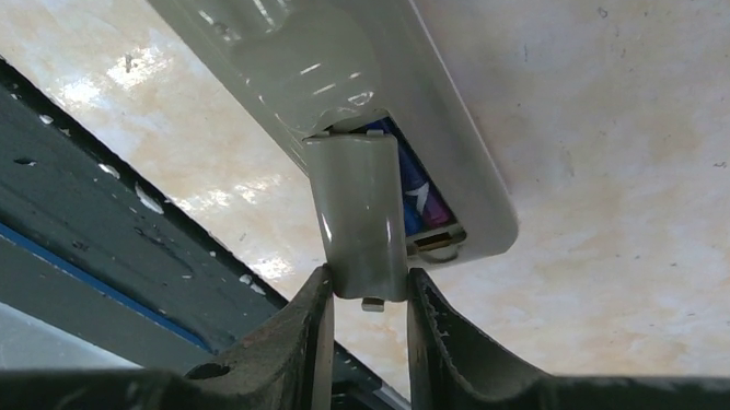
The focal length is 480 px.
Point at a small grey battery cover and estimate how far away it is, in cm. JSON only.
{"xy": [354, 172], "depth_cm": 12.3}
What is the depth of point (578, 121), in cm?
14.1
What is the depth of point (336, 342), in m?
0.266
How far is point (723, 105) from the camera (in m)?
0.135
